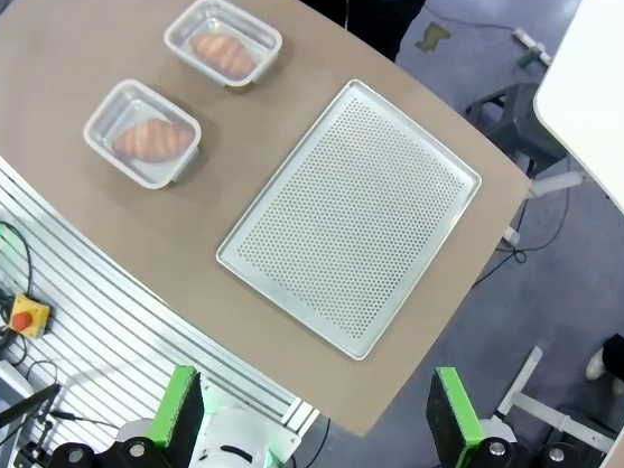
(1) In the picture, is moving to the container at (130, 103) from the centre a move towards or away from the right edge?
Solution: away from
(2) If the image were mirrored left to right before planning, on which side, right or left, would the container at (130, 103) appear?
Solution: right
